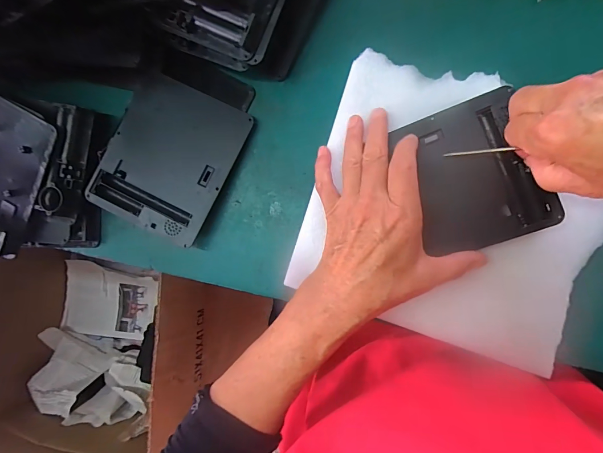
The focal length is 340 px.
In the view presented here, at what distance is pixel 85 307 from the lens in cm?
89.0

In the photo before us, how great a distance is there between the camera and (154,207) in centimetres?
30.8

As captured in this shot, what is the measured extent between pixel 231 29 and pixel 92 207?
0.202 m

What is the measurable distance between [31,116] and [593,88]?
405mm

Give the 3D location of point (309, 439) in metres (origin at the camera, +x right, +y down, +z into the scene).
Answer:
(0.005, 0.146, 0.233)

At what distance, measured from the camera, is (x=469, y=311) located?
0.294 metres

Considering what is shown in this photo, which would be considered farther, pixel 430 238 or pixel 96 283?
pixel 96 283

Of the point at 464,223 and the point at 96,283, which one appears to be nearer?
the point at 464,223

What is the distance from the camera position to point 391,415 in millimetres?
227

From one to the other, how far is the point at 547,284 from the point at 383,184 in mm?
163

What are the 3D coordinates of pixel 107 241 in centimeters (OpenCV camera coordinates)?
(-19.1, 1.4, 33.4)

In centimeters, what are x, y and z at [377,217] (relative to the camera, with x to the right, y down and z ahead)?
(5.3, -0.6, 24.0)

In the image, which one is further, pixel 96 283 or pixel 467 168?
pixel 96 283

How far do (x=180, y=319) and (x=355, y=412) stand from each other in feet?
1.039

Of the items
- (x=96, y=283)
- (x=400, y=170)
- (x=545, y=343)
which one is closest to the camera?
(x=400, y=170)

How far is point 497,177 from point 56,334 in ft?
3.287

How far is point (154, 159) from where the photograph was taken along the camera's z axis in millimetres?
310

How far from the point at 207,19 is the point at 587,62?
307mm

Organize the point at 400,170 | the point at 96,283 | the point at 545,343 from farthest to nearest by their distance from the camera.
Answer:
the point at 96,283
the point at 545,343
the point at 400,170

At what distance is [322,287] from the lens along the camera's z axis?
24.9 cm

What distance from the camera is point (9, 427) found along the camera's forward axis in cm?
68.1

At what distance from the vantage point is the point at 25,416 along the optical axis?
0.717m

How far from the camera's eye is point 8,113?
29.7 centimetres
